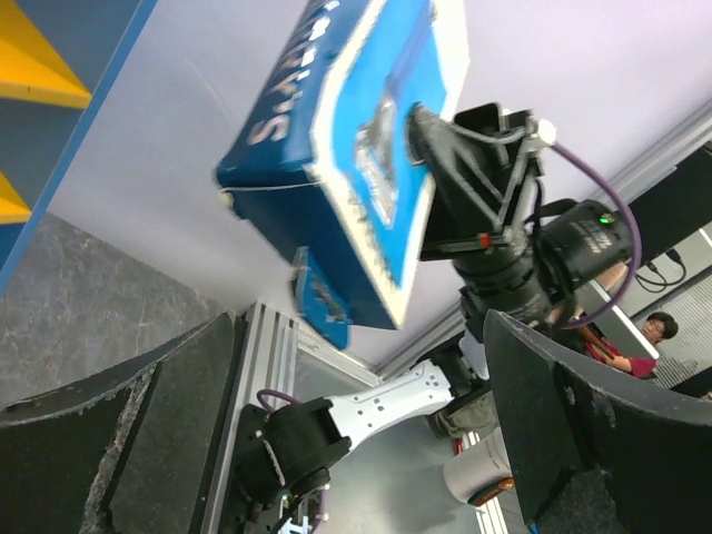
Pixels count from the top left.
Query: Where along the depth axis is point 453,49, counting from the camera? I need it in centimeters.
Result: 25.1 cm.
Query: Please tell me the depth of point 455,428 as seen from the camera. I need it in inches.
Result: 33.4 in.
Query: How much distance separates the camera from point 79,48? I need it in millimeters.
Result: 330 mm.
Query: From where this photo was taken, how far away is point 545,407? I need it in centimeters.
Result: 9.8 cm.
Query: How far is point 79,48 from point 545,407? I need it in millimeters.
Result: 401 mm.
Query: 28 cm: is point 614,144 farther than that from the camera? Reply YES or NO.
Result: YES.
